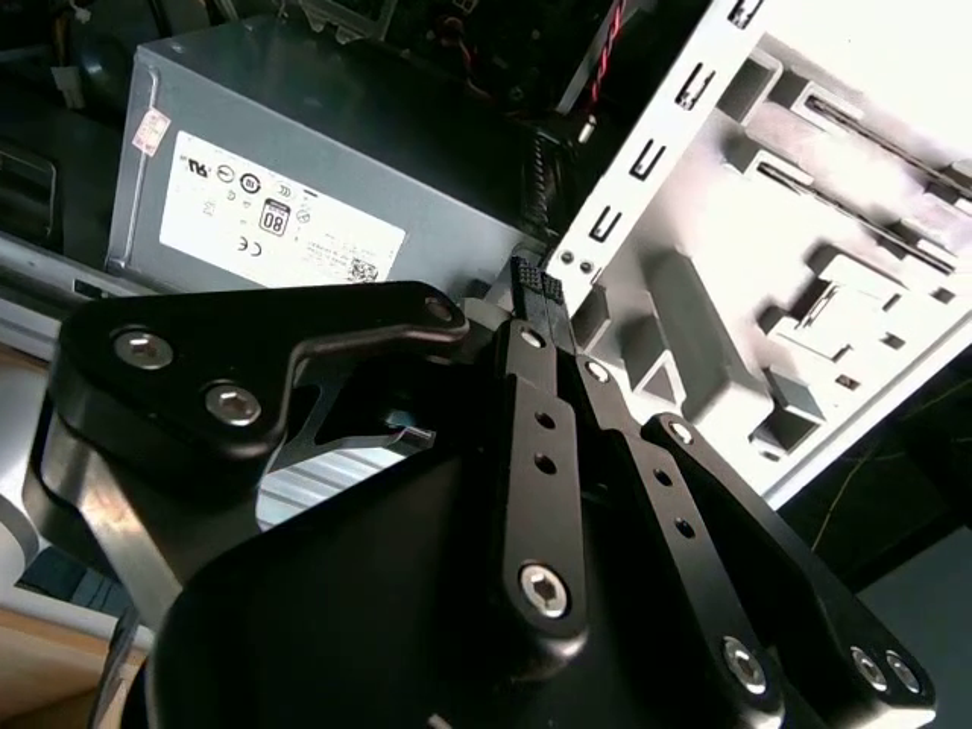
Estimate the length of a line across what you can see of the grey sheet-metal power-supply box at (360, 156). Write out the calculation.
Actual size ≈ 15.2 cm
Edge pixels: (123, 153), (521, 159)
Size in pixels = √((521 − 123)² + (159 − 153)²) = 398 px
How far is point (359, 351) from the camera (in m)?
0.100
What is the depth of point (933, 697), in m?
0.083
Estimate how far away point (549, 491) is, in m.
0.081
